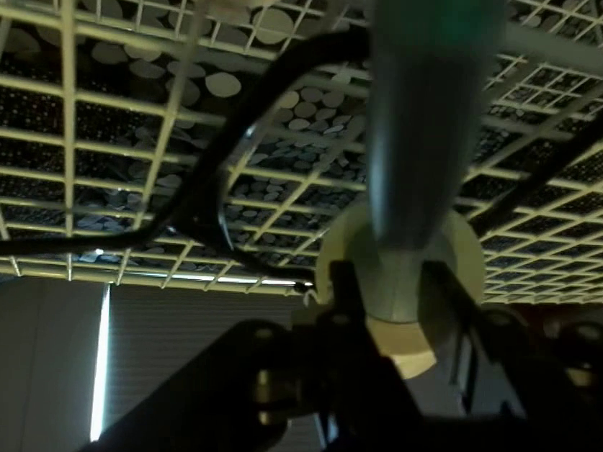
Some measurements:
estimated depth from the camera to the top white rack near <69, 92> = 14.1 centimeters
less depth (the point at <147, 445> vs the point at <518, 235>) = The point at <147, 445>
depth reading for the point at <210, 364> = 10.6 centimeters
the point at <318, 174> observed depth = 19.3 centimeters
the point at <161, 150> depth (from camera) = 17.0 centimeters
